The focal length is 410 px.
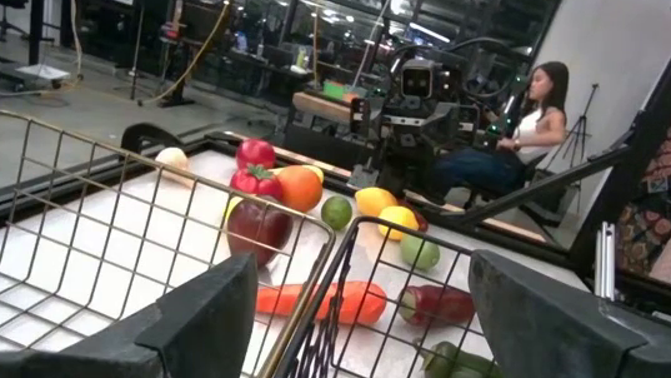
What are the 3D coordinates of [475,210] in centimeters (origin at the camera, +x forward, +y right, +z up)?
(76.2, 26.1, -4.1)

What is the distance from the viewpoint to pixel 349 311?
1.245 feet

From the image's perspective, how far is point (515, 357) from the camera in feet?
0.28

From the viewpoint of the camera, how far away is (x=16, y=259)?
0.34 m

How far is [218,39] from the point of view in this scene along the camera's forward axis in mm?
4236

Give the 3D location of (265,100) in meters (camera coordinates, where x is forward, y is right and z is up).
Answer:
(4.338, -0.752, 0.940)

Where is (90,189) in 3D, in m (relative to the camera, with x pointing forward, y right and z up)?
(0.488, -0.302, -0.001)

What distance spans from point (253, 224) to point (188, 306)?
334 millimetres

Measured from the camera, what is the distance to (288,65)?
163.48 inches

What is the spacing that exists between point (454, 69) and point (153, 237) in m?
0.47

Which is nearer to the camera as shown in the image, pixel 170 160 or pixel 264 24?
pixel 170 160

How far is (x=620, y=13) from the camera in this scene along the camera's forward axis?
3613 mm

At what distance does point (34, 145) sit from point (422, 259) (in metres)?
2.92

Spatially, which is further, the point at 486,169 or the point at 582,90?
the point at 582,90

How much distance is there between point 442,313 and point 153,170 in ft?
1.51

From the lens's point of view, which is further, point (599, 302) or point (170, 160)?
point (170, 160)

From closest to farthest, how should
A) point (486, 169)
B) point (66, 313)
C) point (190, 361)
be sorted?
point (190, 361)
point (66, 313)
point (486, 169)

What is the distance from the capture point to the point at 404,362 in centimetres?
36.6

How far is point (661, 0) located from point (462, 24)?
63.19 inches

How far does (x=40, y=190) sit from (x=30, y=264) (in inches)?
4.95

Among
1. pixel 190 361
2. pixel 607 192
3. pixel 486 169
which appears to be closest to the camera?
pixel 190 361

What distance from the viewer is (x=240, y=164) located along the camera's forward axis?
703 mm

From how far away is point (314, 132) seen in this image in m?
2.02
